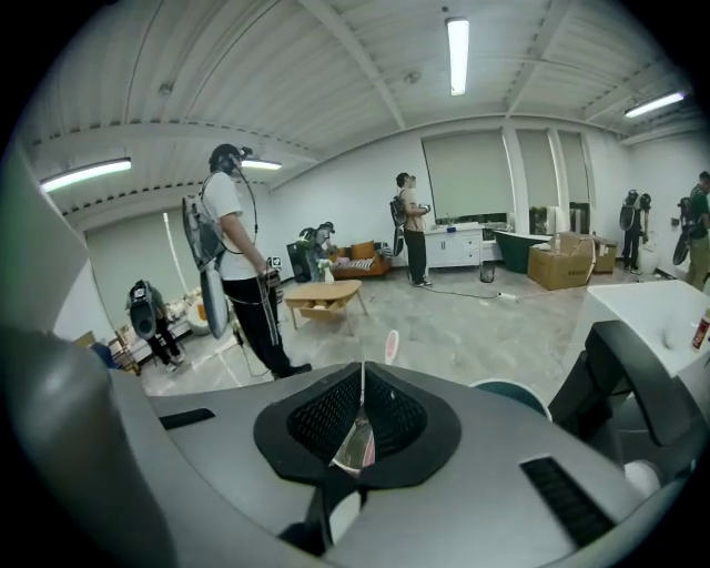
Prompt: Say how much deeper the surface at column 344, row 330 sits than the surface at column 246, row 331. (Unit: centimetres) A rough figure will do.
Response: 82 cm

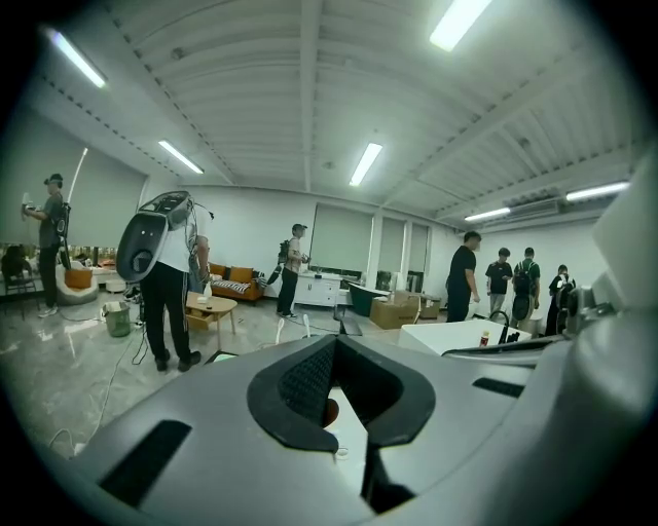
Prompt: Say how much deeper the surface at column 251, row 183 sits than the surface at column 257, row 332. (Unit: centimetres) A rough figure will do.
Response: 137 cm

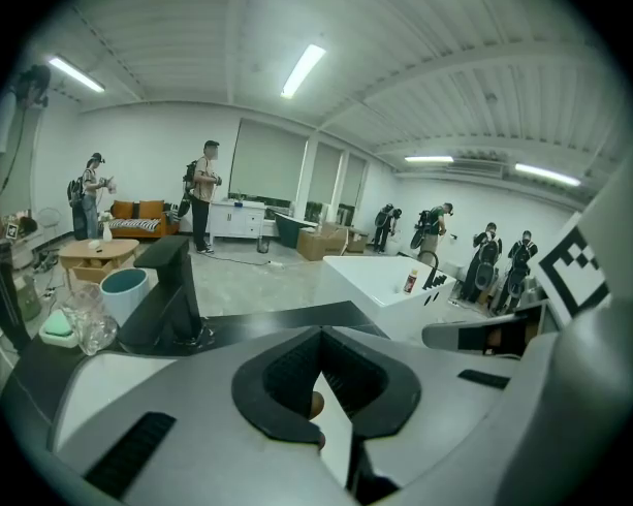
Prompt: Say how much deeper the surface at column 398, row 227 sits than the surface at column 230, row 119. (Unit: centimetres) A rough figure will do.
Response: 234 cm

